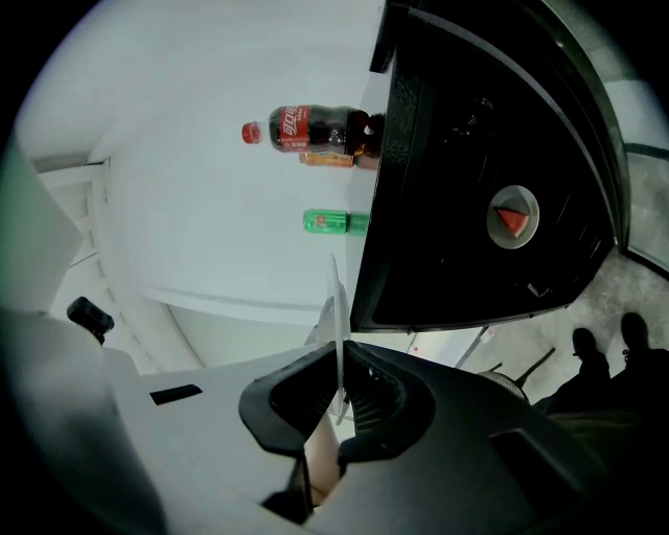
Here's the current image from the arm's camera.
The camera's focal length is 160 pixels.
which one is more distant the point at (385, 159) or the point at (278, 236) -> The point at (278, 236).
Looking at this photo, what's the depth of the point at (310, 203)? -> Roughly 506 mm.
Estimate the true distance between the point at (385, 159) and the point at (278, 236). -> Roughly 526 mm.
